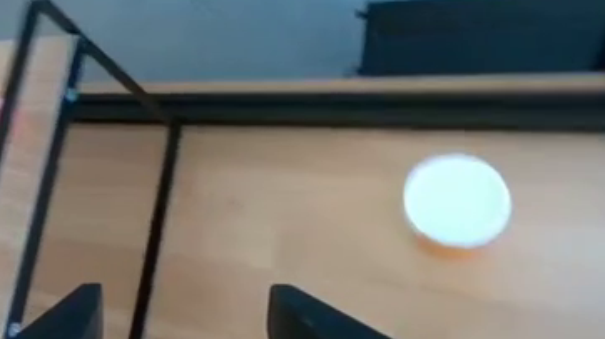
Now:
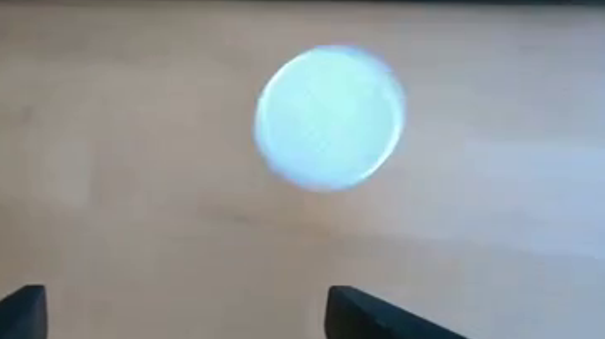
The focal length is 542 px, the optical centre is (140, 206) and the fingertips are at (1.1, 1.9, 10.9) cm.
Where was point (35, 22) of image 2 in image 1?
[244, 144]
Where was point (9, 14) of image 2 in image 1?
[225, 138]
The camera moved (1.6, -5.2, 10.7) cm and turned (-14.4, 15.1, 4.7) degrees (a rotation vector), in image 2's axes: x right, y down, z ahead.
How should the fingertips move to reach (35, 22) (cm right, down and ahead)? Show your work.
Same point in image 1: (244, 144)
Lens distortion: small
With the camera's turn undone = (244, 144) rotated by (14.4, -15.1, -4.7) degrees = (90, -3)
Disparity in x = 90 - 35 = 55 px
Pixels from centre = 90 - 140 = -50 px
Depth = (focal length * move right - pixels from centre * move ahead) / disparity = (542 * 1.6 - (-50) * 10.7) / 55 = (867.2 - (-535)) / 55 = 1402.2 / 55 = 25.5 cm
Right of the camera = (x - centre x) * depth / focal length = (35 - 140) * 25.5 / 542 = -4.9 cm
Down from the camera = (y - centre y) * depth / focal length = (22 - 206) * 25.5 / 542 = -8.7 cm
From the fingertips = (right, down, depth) - fingertips = (-4.9, -8.7, 25.5) - (1.1, 1.9, 10.9) = (-6.0, -10.6, 14.6) cm
Would the fingertips close on that exact spot? no
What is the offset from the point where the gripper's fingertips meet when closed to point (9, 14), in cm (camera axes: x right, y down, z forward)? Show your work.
Same point in image 1: (225, 138)
Lens distortion: small
With the camera's turn undone = (225, 138) rotated by (14.4, -15.1, -4.7) degrees = (69, -9)
Disparity in x = 69 - 9 = 60 px
Pixels from centre = 69 - 140 = -71 px
Depth = (focal length * move right - pixels from centre * move ahead) / disparity = (542 * 1.6 - (-71) * 10.7) / 60 = (867.2 - (-759.7)) / 60 = 1626.9 / 60 = 27.1 cm
Right of the camera = (x - centre x) * depth / focal length = (9 - 140) * 27.1 / 542 = -6.6 cm
Down from the camera = (y - centre y) * depth / focal length = (14 - 206) * 27.1 / 542 = -9.6 cm
From the fingertips = (right, down, depth) - fingertips = (-6.6, -9.6, 27.1) - (1.1, 1.9, 10.9) = (-7.7, -11.5, 16.2) cm
Would the fingertips close on that exact spot? no
